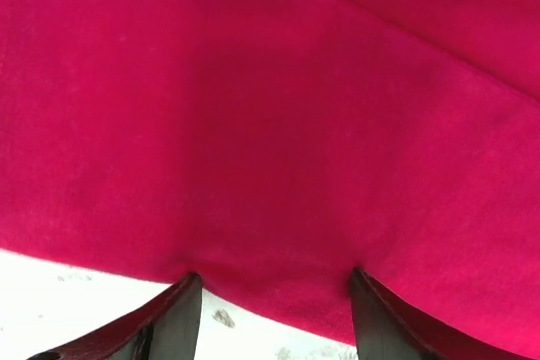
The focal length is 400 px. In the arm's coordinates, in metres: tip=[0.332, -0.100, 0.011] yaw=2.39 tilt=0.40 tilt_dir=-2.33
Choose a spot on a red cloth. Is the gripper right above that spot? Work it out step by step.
Red cloth: pixel (269, 140)
Where the gripper would land: (274, 282)
Gap right in the picture ≈ -0.001 m
Gap up in the picture ≈ 0.054 m
Picture right, in the arm's axes = (cos(yaw), sin(yaw)) = (cos(2.39), sin(2.39)) = (-0.731, 0.683)
Picture up, in the arm's axes = (-sin(yaw), cos(yaw)) = (-0.683, -0.731)
Move = gap right * picture right + gap up * picture up = -0.001 * (-0.731, 0.683) + 0.054 * (-0.683, -0.731) = (-0.036, -0.040) m
New position = tip + move = (0.332, -0.100) + (-0.036, -0.040) = (0.296, -0.140) m
Distance to move = sqrt((-0.036)^2 + (-0.040)^2) = 0.054 m
Lined up (within 0.02 m)? 0.054 >= 0.02, so no
